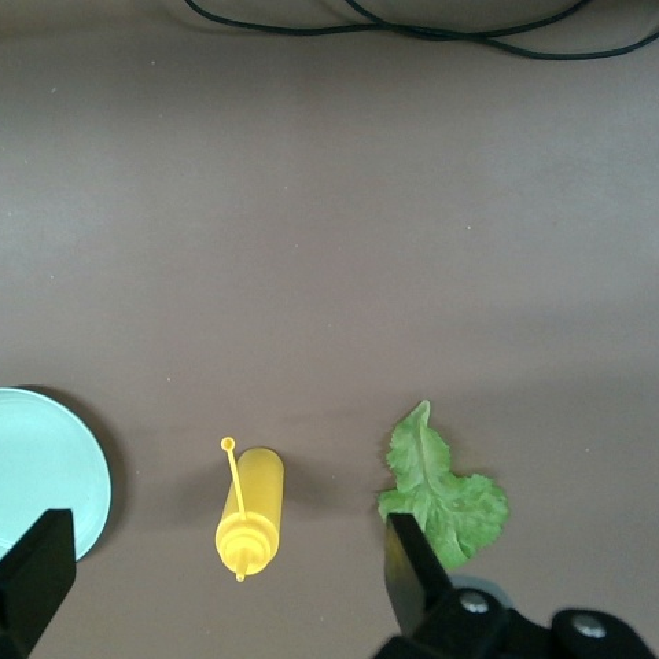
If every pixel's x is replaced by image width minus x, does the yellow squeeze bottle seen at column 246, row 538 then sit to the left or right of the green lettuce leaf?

right

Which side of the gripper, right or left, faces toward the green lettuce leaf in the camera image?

right

